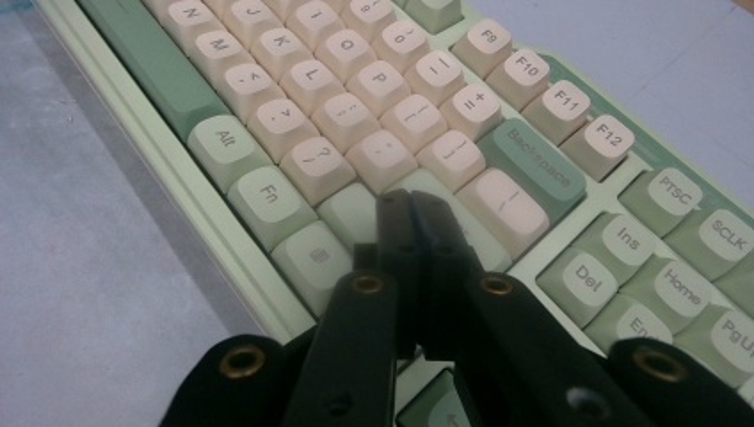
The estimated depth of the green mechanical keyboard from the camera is 120 mm.
